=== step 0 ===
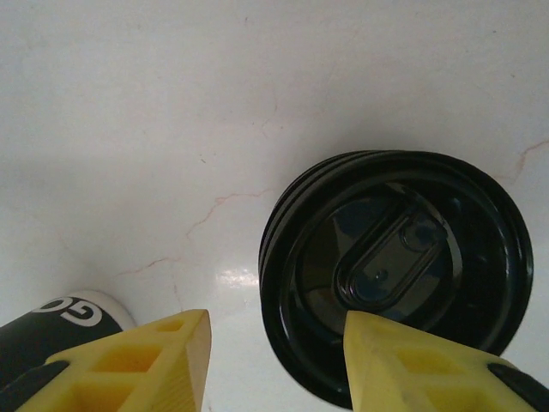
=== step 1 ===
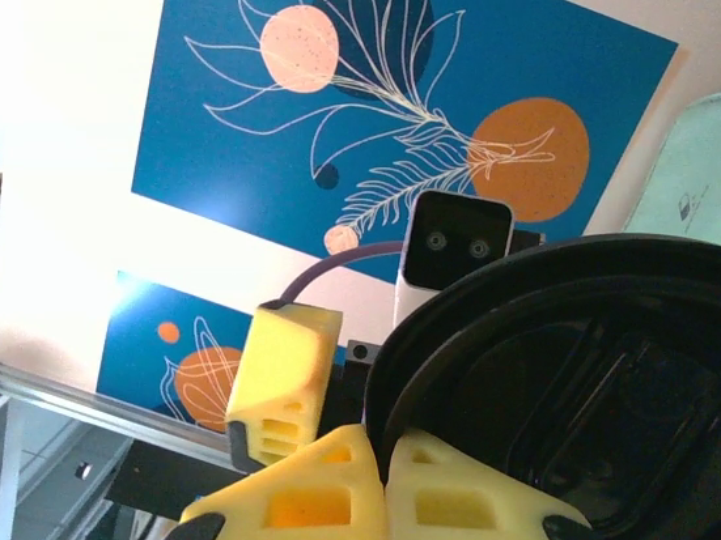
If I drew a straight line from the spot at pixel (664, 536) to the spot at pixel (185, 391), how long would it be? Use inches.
33.2 inches
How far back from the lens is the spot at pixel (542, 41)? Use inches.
24.2 inches
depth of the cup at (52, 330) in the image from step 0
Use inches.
6.7 inches
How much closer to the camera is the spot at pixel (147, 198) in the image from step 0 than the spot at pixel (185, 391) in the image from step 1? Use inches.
26.1 inches
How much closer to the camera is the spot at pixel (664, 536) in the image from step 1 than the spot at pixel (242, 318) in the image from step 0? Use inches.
4.0 inches
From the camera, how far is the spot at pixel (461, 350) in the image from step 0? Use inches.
2.7 inches
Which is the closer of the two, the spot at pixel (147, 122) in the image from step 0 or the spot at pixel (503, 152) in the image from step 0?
the spot at pixel (503, 152) in the image from step 0
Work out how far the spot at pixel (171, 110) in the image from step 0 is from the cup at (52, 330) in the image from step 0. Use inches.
5.0 inches
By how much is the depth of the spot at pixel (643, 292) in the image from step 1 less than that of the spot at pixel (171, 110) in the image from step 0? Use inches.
3.8 inches
